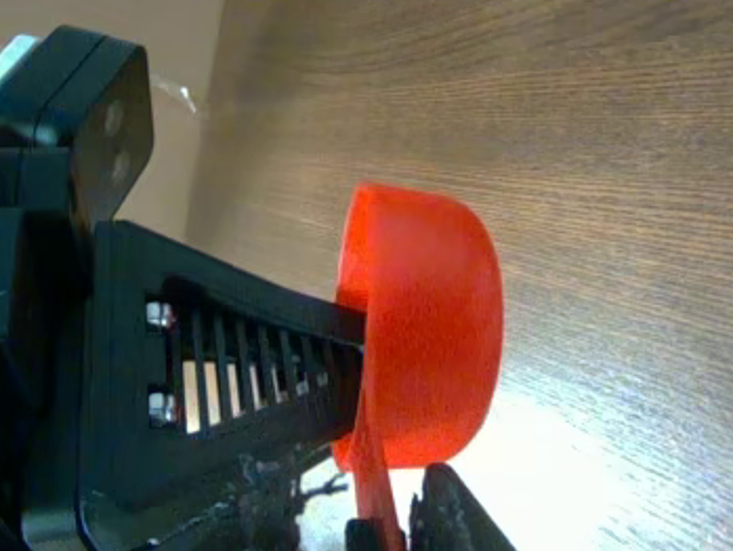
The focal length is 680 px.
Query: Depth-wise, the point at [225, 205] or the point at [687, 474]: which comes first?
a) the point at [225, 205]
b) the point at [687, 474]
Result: b
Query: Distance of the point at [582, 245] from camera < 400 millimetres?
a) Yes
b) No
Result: a
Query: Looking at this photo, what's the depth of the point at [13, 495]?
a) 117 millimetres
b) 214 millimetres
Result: a
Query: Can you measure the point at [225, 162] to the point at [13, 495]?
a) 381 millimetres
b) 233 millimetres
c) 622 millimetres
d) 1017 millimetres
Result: c
